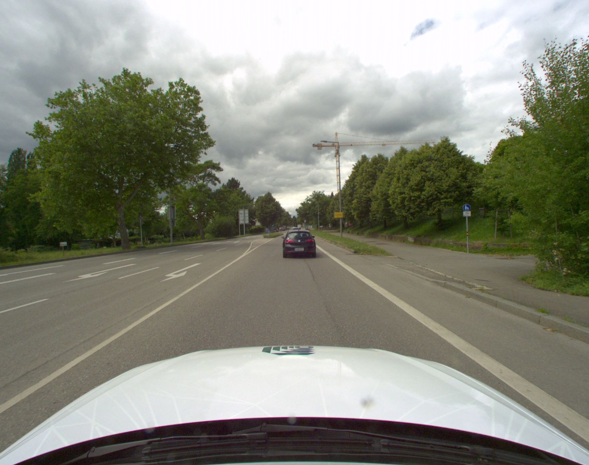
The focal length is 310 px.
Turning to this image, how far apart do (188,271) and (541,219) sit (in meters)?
10.8

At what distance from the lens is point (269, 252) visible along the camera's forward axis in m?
20.0

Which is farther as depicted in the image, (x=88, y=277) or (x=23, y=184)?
(x=23, y=184)

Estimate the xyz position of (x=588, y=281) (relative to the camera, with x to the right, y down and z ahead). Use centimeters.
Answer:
(630, 103, 698)

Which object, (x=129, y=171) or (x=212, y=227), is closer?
(x=129, y=171)

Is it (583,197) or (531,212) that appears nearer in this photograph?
(583,197)

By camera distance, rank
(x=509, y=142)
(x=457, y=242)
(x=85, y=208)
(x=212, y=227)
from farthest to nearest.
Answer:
(x=212, y=227) → (x=85, y=208) → (x=457, y=242) → (x=509, y=142)

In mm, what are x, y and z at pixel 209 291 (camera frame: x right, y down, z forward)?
(-2100, 1435, 7655)

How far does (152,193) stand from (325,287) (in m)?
28.1

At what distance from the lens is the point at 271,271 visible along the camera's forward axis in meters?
11.2

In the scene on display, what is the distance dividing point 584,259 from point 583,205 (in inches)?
51.3

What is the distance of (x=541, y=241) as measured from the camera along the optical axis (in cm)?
923

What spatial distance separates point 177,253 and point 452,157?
22.4 m

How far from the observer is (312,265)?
1295 cm

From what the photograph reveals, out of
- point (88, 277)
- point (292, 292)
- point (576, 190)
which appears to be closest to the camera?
point (292, 292)

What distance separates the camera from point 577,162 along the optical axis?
275 inches

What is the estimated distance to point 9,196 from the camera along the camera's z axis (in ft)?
251

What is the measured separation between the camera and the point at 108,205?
2507cm

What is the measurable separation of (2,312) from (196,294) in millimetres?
3638

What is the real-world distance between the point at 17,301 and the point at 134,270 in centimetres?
495

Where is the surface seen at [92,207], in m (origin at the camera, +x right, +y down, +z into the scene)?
(-16.43, -2.01, 24.77)

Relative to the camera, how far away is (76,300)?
22.5 feet

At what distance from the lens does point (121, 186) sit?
2534 centimetres
